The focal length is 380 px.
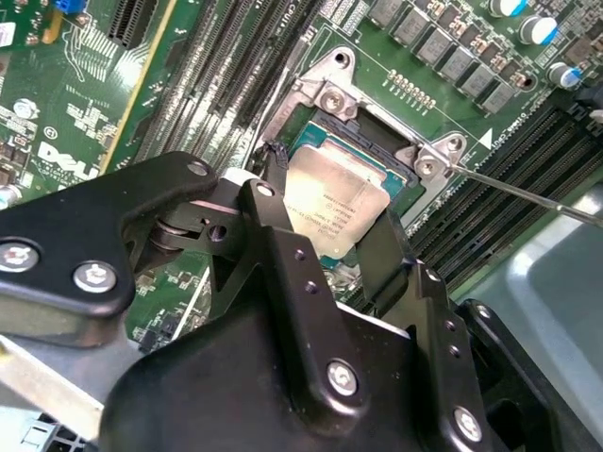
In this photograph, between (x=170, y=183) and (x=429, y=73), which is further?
(x=429, y=73)

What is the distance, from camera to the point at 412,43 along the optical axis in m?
0.127

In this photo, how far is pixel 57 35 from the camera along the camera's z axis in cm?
12.7

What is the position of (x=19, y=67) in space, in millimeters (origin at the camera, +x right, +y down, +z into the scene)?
(-106, -60, 138)

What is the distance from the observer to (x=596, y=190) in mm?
161

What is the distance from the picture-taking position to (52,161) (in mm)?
159

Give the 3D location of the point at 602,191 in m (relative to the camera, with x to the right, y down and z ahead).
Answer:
(0.130, -0.015, 0.160)

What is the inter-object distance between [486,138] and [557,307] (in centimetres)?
7.6

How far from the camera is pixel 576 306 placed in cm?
14.7

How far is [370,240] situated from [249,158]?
60 mm

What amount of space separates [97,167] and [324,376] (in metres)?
0.144

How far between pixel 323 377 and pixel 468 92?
117 millimetres

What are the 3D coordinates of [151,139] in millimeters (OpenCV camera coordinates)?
(-60, -35, 148)

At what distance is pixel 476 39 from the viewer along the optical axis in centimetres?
13.0

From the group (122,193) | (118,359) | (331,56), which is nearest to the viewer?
(118,359)

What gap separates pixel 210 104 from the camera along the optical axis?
142 mm

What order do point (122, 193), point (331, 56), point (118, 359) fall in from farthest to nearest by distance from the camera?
point (331, 56), point (122, 193), point (118, 359)

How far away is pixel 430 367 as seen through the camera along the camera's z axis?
3.14 inches

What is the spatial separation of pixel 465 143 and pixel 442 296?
6.7 centimetres

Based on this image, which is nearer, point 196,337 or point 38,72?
point 196,337

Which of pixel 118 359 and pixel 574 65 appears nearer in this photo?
pixel 118 359

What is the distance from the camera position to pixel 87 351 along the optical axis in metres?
0.061

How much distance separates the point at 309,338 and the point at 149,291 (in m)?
0.156
